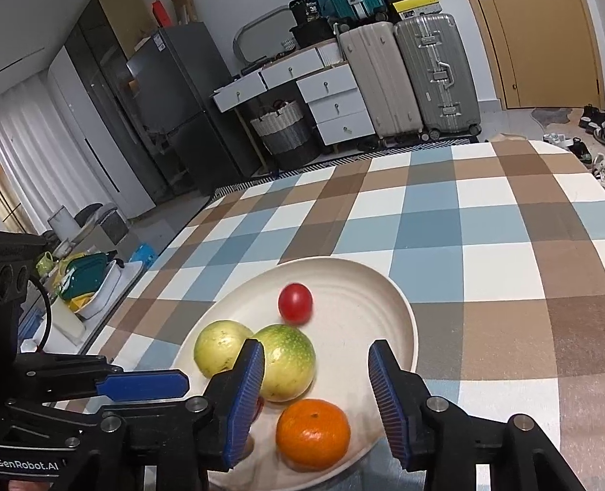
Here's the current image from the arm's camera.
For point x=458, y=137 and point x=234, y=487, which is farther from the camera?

Point x=458, y=137

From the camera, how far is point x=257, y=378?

About 106 mm

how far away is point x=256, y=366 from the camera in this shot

About 105 mm

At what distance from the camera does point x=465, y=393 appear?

About 142 mm

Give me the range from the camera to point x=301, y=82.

About 1616 mm

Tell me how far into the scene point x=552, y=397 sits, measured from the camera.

About 109 mm

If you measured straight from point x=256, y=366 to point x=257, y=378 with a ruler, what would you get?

About 6 mm

